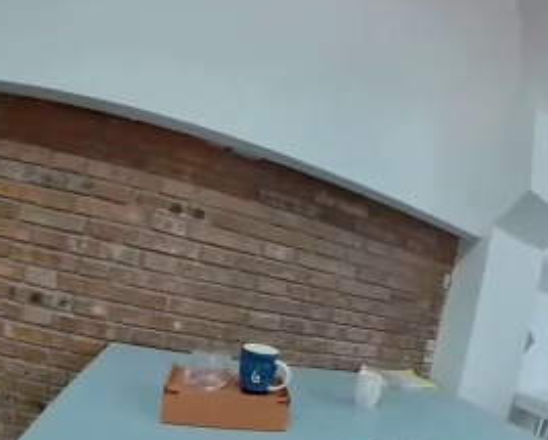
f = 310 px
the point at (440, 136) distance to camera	1082 mm
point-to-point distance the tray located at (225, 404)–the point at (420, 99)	1163 mm
